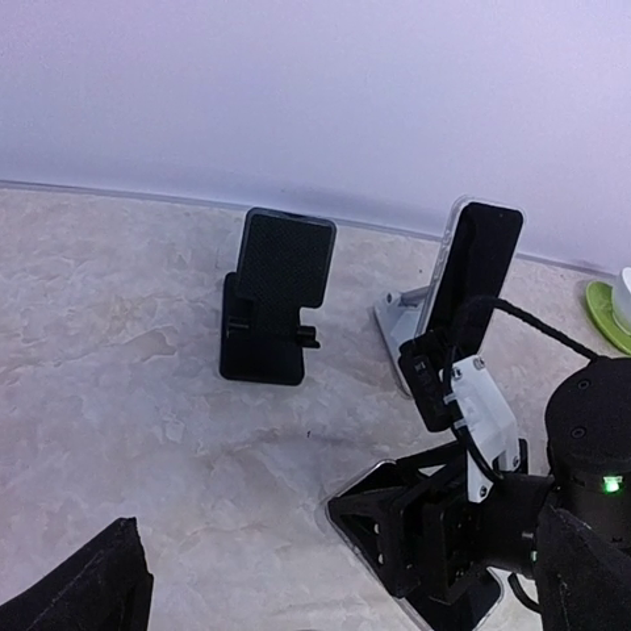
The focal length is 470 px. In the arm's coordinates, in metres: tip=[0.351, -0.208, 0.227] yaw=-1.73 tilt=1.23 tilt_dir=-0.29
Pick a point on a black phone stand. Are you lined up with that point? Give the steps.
Black phone stand: pixel (279, 279)
Spot straight below the gripper: (222, 620)
Offset right in the picture: about 0.004 m
Offset up in the picture: about 0.225 m
Picture right, in the arm's axes = (cos(yaw), sin(yaw)) = (cos(-1.73), sin(-1.73)) = (-0.159, -0.987)
Picture up, in the arm's axes = (-sin(yaw), cos(yaw)) = (0.987, -0.159)
Move = offset right * picture right + offset up * picture up = 0.004 * (-0.159, -0.987) + 0.225 * (0.987, -0.159) = (0.221, -0.040) m
New position = tip + move = (0.351, -0.208) + (0.221, -0.040) = (0.572, -0.248) m
Distance to move = sqrt(0.221^2 + (-0.040)^2) = 0.225 m
Lined up (within 0.02 m)? 0.225 >= 0.02, so no
